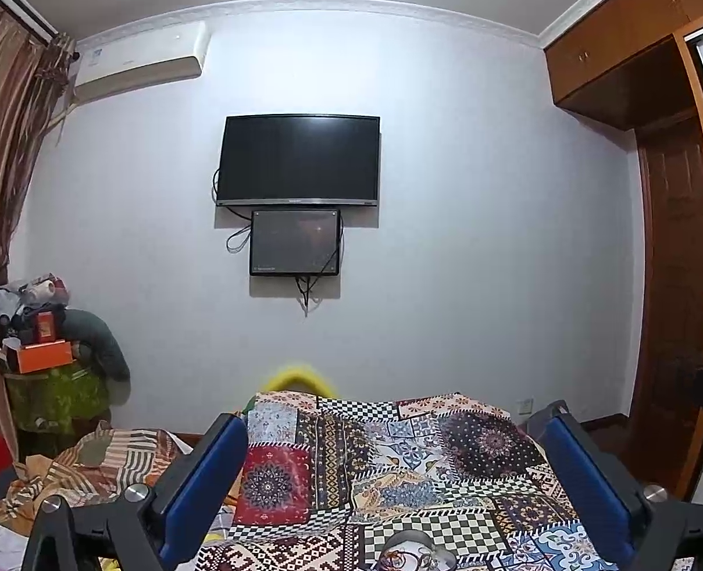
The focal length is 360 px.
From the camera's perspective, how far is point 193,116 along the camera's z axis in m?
1.527

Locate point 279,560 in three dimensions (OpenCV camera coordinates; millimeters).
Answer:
(-108, 354, 359)

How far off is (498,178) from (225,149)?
1326 mm

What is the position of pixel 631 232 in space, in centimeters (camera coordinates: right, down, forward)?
(174.1, -38.0, 173.2)

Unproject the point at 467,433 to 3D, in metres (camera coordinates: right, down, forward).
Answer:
(0.301, 0.389, 0.847)

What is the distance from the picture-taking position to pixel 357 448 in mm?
768

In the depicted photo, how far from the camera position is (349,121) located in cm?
152.3

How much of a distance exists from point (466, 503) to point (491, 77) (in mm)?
2002

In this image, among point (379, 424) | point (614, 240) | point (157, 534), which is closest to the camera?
point (157, 534)

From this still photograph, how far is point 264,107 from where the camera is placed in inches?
61.25

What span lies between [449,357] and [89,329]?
1.719 meters

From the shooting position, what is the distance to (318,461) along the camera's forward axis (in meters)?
0.730

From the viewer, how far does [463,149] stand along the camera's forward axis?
64.46 inches

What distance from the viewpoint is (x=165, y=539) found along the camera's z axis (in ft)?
0.204

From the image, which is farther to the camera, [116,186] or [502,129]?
[502,129]

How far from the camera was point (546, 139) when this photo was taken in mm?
1673

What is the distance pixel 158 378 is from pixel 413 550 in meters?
1.574

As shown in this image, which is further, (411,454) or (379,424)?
(379,424)

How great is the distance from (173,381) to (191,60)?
1.593 m

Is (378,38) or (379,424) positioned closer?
(379,424)

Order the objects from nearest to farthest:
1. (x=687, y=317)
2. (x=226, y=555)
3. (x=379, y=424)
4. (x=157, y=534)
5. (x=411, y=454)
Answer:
(x=157, y=534) → (x=226, y=555) → (x=411, y=454) → (x=379, y=424) → (x=687, y=317)

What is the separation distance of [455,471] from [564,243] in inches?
59.16

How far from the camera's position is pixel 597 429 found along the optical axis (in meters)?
1.695
